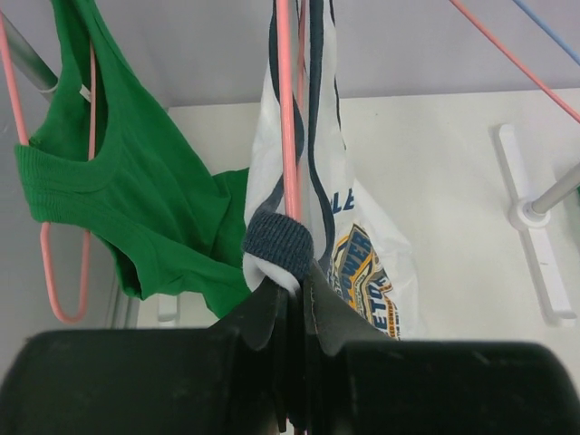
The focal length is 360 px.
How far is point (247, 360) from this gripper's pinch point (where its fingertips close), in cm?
10.9

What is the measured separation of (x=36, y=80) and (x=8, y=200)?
200mm

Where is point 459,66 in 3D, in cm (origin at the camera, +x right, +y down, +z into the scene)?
(32.1, -29.4, 68.1)

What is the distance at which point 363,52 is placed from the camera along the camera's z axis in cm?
64.6

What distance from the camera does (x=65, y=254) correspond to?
0.522 meters

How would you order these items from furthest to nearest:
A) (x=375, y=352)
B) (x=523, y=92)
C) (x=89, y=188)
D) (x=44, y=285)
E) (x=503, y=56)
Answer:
(x=523, y=92)
(x=503, y=56)
(x=44, y=285)
(x=89, y=188)
(x=375, y=352)

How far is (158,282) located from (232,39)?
1.498 feet

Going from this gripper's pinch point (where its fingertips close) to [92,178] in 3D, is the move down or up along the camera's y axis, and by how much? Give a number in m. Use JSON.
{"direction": "up", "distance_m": 0.050}

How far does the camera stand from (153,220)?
1.380 ft

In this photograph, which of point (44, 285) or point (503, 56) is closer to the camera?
point (44, 285)

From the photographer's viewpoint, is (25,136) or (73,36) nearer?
(25,136)

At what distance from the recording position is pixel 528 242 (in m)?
0.590

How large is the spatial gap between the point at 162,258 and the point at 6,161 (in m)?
0.253

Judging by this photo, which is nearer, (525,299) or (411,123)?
(525,299)

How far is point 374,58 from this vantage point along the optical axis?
0.660m

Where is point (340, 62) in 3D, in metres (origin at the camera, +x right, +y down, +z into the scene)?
(0.087, -0.296, 0.668)

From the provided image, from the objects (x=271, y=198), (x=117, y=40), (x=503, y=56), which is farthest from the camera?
(x=503, y=56)

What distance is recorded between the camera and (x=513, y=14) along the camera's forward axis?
581mm

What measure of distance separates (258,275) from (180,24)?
614mm

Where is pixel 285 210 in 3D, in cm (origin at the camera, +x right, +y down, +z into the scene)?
(-0.3, -0.3, 12.0)

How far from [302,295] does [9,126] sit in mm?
504

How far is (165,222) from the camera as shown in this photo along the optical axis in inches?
17.81

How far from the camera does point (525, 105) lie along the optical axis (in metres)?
0.713

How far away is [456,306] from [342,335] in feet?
1.989

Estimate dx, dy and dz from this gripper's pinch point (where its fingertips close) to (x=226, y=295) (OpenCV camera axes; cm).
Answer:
(-10.8, 10.3, 40.6)

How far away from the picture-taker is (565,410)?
0.030 m

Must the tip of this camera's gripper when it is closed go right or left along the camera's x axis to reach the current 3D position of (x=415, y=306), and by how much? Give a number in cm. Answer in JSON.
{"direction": "right", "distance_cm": 18.4}
